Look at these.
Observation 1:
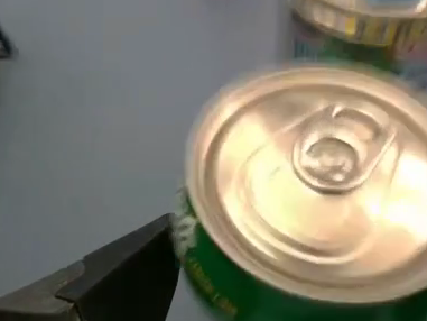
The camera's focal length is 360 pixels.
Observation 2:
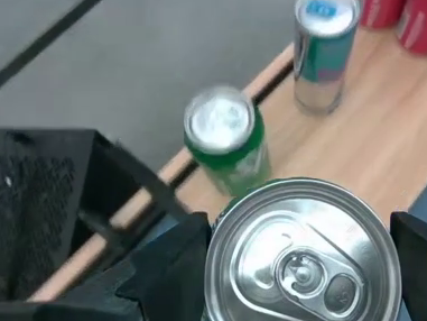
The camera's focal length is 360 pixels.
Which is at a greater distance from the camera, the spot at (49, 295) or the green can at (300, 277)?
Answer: The spot at (49, 295).
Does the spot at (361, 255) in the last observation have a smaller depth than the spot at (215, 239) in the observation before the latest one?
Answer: No.
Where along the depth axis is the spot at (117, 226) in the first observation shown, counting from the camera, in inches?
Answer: Approximately 7.6 inches.
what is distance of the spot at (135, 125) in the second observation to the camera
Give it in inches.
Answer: Approximately 56.3 inches.
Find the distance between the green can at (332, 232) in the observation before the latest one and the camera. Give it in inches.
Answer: Approximately 2.5 inches.
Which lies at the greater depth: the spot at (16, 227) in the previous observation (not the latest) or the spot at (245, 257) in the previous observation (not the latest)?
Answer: The spot at (16, 227) in the previous observation (not the latest).
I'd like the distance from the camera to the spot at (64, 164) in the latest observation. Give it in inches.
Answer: Approximately 30.3 inches.
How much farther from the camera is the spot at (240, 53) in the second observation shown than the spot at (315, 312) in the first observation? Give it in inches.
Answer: 55.3 inches.
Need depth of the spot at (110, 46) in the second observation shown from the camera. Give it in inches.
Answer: Approximately 62.6 inches.
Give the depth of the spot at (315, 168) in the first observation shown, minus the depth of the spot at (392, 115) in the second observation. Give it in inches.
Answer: -12.3 inches.
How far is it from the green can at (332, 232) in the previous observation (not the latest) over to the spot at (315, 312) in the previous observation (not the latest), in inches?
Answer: Approximately 0.6 inches.
